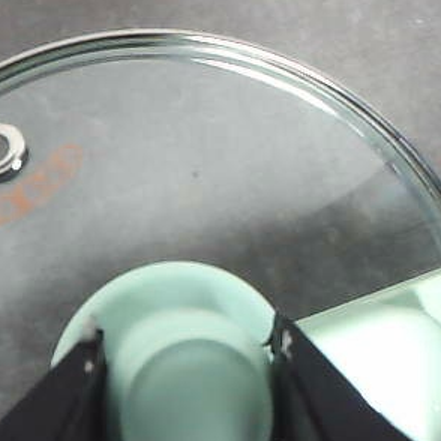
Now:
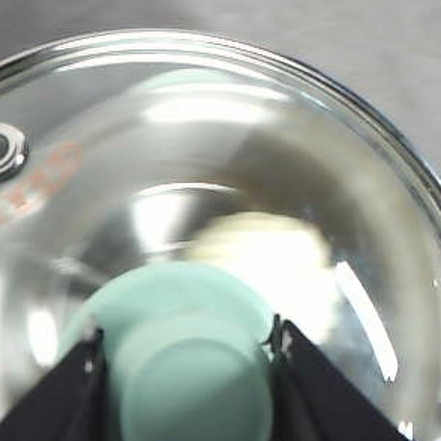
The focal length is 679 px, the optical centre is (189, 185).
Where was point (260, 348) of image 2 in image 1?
moved
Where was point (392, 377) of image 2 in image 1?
out of view
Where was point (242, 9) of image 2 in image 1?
out of view
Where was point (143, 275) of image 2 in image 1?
moved
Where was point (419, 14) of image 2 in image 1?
out of view
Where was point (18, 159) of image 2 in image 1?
moved
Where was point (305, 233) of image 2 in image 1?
out of view
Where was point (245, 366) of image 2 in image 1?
moved
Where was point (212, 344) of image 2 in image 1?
moved
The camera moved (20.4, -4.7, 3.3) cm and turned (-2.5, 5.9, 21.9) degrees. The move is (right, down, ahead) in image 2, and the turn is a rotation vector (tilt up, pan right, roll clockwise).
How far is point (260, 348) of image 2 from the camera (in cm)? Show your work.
Same point in image 1: it moved, so can't triangulate
Depth ≈ 11.1 cm
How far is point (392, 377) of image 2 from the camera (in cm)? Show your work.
Same point in image 1: out of view, so can't triangulate
Depth ≈ 16.5 cm
